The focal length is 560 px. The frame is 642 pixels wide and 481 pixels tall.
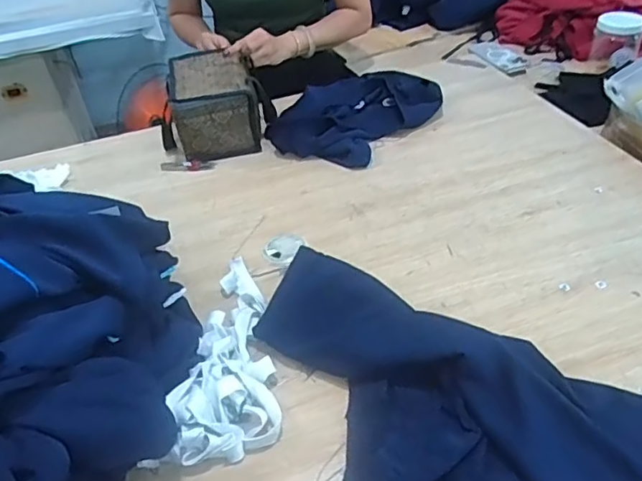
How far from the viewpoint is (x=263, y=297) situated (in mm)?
754

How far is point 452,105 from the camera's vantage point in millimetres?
1139

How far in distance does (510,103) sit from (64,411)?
94.2cm

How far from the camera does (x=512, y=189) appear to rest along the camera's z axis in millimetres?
885

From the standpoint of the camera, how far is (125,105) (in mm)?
2217

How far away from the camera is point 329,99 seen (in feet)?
3.624

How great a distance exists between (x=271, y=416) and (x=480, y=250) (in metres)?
0.374

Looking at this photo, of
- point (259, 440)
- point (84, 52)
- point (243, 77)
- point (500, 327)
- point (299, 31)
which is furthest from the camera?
point (84, 52)

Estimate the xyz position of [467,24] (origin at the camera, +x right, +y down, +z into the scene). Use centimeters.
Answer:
(37.6, -55.5, 144.3)

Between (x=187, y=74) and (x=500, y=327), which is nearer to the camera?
(x=500, y=327)

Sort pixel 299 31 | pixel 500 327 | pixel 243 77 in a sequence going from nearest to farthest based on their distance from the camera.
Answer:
1. pixel 500 327
2. pixel 243 77
3. pixel 299 31

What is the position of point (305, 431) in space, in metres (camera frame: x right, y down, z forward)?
(-0.017, 0.206, 0.607)

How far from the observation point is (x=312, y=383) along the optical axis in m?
0.650

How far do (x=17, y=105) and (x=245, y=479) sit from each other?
5.811 feet

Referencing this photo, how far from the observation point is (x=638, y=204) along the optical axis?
824 mm

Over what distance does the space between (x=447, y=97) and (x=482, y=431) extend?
770 mm

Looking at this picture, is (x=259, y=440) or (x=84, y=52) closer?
(x=259, y=440)

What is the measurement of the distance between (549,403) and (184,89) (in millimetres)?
776

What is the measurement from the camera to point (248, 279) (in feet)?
2.579

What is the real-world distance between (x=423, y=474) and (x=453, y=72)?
932mm

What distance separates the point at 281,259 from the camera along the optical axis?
2.675 ft

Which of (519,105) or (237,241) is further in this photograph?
(519,105)

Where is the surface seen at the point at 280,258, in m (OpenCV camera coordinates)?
(-0.059, 0.026, 0.817)
